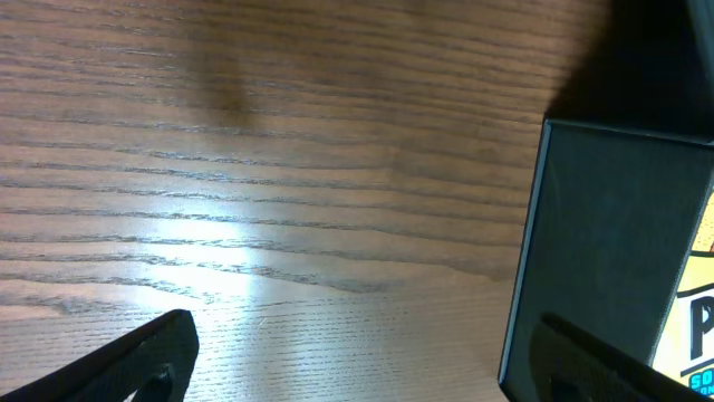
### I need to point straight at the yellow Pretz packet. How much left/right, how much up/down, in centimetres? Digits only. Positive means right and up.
[+13.4, -5.3]

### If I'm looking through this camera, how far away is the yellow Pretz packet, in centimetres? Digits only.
14.8

